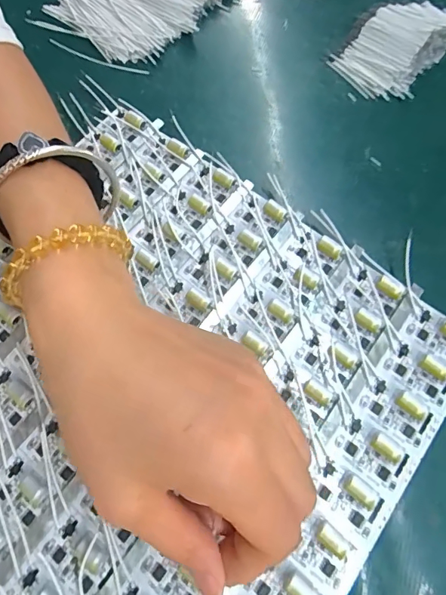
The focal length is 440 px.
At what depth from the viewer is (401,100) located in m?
0.292

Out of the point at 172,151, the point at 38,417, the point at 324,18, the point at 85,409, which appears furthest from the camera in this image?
the point at 324,18

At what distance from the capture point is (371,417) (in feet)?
0.727

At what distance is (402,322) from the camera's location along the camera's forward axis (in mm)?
239

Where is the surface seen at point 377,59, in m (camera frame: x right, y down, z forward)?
(0.102, -0.160, 0.297)

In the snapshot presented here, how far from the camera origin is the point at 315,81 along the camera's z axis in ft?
0.959

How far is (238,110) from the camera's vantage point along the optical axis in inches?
10.83

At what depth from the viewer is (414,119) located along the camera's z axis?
288 millimetres

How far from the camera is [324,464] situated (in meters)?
0.212

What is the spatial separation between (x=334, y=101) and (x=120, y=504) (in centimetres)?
26.2

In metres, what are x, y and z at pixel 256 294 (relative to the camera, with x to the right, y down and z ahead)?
(0.017, -0.003, 0.237)

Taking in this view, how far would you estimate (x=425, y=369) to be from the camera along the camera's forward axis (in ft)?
0.752

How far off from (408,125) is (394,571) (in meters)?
0.238

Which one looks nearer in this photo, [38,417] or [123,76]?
[38,417]

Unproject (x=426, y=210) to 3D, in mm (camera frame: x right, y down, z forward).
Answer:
(114, -51, 266)

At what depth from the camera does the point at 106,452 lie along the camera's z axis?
147mm

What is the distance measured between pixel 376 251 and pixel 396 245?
1.1 centimetres

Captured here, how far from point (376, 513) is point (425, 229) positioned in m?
0.147

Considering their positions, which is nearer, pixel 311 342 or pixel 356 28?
pixel 311 342

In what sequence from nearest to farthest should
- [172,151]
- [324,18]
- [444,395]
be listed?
[444,395]
[172,151]
[324,18]

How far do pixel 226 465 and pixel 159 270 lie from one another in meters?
0.122

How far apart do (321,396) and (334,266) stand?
0.070m

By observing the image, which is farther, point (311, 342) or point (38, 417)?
point (311, 342)
